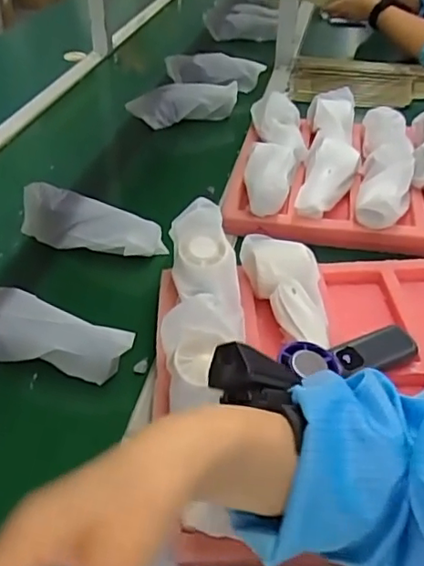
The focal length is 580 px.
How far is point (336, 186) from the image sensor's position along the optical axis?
2.508 feet

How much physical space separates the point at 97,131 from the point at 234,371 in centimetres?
100.6

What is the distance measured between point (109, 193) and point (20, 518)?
103.1cm

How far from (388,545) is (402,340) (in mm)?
235

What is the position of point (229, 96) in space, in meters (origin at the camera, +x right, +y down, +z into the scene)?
(0.030, -0.329, 1.013)

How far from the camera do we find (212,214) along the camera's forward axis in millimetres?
628

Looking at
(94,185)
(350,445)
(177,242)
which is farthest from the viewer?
(94,185)

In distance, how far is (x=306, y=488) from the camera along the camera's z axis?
33.4cm

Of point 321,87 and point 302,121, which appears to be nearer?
point 302,121

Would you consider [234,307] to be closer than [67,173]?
Yes

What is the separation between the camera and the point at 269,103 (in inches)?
35.55

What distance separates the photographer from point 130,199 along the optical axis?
1267 mm

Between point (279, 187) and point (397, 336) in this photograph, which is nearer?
point (397, 336)

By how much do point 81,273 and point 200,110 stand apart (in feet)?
1.409

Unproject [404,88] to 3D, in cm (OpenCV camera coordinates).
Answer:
(35.6, -36.2, 107.8)

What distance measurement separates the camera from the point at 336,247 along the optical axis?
74.4cm

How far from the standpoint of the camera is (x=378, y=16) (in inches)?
48.01

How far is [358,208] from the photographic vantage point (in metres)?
0.713

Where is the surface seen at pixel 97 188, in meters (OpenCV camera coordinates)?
(-0.248, -0.204, 1.236)

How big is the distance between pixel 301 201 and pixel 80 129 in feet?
2.186

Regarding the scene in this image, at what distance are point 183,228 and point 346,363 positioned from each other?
218 millimetres

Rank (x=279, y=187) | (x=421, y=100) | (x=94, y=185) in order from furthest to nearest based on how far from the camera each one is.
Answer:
(x=94, y=185), (x=421, y=100), (x=279, y=187)

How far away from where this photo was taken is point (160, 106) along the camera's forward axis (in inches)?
38.73
